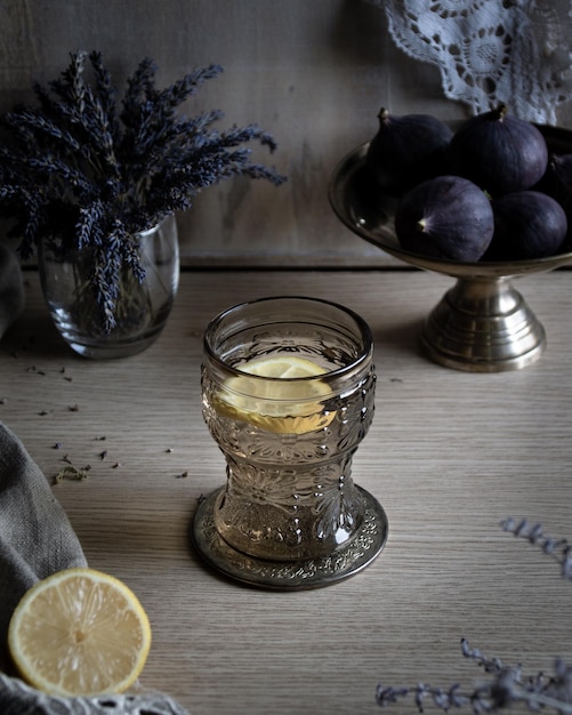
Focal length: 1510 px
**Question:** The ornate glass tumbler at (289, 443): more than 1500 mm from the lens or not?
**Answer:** No.

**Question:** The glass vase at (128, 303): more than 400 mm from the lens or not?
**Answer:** Yes.

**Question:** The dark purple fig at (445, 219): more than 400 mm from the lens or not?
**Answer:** Yes.

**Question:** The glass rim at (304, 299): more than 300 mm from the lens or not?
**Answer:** Yes.

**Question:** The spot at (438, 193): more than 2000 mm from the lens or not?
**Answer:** No.

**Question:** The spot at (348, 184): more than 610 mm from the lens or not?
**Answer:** Yes.

